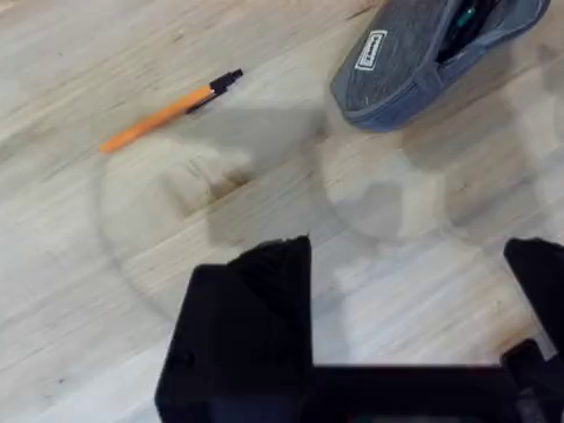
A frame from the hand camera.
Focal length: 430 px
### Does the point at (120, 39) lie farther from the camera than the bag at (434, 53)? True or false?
true

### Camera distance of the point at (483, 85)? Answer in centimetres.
It's roughly 44.5cm from the lens.

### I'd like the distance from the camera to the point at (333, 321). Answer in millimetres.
Its depth is about 449mm.

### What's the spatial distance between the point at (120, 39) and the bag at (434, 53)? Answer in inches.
Around 10.8in, point to point.

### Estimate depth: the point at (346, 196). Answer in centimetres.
It's roughly 43.8cm from the lens.

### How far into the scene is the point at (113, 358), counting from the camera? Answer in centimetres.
42.4cm, roughly.

